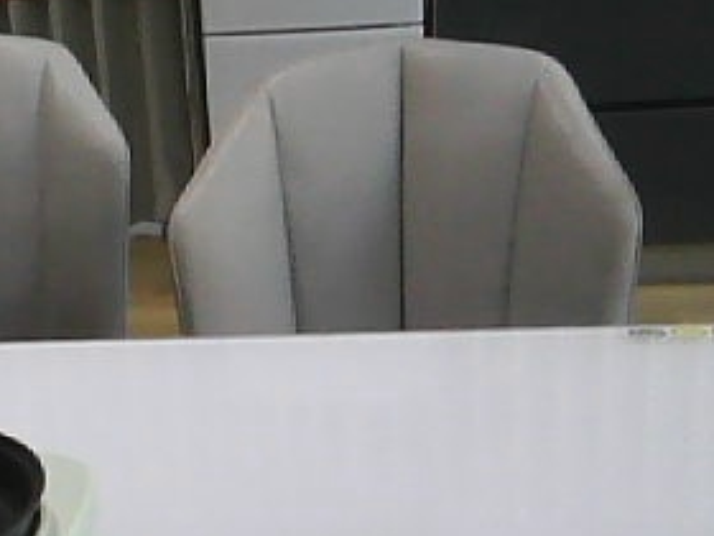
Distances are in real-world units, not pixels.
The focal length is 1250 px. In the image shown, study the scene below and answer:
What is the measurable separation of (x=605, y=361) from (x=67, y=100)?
1.087 metres

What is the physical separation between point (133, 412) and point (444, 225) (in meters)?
0.634

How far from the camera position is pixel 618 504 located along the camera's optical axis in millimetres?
674

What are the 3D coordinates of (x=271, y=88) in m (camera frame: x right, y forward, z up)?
(-0.094, 1.384, 0.197)

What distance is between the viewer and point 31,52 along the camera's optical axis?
180.8 centimetres

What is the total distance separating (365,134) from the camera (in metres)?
1.392

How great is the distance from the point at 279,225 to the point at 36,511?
0.846 m

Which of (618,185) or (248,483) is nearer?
(248,483)

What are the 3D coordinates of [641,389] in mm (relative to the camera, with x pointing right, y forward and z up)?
(176, 821, -77)

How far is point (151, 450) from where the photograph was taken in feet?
2.443

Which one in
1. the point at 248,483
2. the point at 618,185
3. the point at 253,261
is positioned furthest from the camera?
the point at 253,261

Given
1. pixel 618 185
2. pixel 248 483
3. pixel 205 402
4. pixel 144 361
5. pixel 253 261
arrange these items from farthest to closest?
pixel 253 261, pixel 618 185, pixel 144 361, pixel 205 402, pixel 248 483

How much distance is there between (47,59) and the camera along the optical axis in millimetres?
1795

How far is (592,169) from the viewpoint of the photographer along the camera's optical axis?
1273 mm

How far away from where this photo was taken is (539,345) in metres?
0.903

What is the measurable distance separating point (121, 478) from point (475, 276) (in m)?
0.716

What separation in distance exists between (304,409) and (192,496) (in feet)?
0.446

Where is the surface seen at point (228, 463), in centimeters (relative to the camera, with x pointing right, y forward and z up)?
(-7.5, 72.7, -11.4)

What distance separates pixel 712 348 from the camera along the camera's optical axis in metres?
0.887

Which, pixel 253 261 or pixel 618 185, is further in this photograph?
pixel 253 261

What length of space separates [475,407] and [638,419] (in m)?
0.095

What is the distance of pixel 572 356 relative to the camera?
88.5cm

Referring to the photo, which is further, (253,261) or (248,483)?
(253,261)
